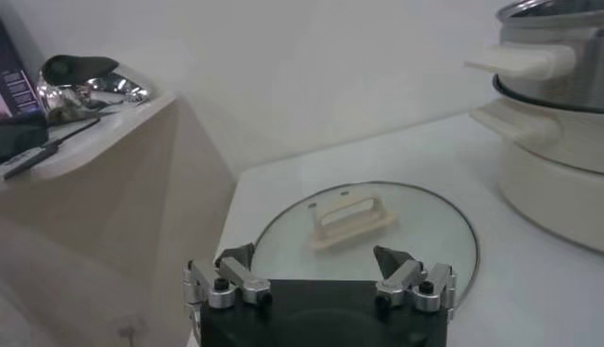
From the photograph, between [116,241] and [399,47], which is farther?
[116,241]

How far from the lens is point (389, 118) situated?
2.155 feet

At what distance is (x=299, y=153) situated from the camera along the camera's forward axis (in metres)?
0.683

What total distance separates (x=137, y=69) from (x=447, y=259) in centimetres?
61.5

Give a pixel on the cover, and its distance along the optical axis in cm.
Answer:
(369, 236), 40.5 cm

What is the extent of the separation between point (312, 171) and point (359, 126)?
15.1 centimetres

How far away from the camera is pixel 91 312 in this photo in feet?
2.888

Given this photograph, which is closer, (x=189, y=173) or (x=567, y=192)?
(x=567, y=192)

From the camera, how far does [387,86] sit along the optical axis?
2.053ft

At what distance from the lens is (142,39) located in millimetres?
568

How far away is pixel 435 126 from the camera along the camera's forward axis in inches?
24.46

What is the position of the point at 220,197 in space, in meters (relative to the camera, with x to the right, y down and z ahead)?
(-0.194, 0.053, 0.726)

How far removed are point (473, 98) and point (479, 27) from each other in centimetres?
13.6

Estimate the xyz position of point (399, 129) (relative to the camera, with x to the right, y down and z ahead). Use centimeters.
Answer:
(20.7, -9.7, 66.8)

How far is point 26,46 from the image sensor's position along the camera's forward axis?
0.568 metres

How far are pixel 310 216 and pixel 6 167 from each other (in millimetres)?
356

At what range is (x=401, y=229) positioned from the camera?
1.316 ft
